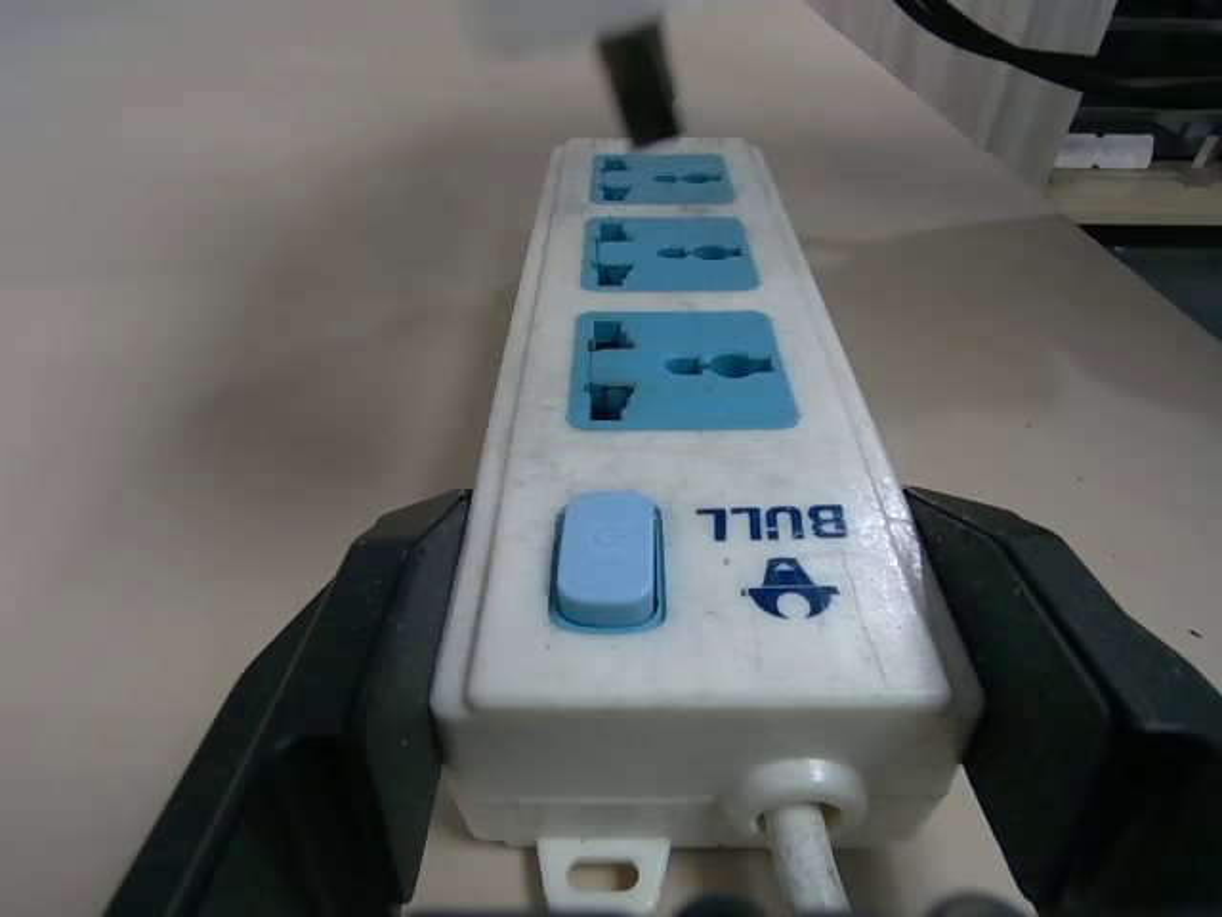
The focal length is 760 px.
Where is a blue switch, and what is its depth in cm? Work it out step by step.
Pixel: (610, 558)
Edge pixels: (554, 561), (659, 561)
Apparent size = 659 - 554 = 105 px
Actual size: about 1.1 cm
Depth = focal length * actual size / apparent size = 760 * 1.1 / 105 = 8.0 cm
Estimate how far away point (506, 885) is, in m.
0.091
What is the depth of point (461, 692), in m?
0.076
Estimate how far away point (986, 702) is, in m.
0.074
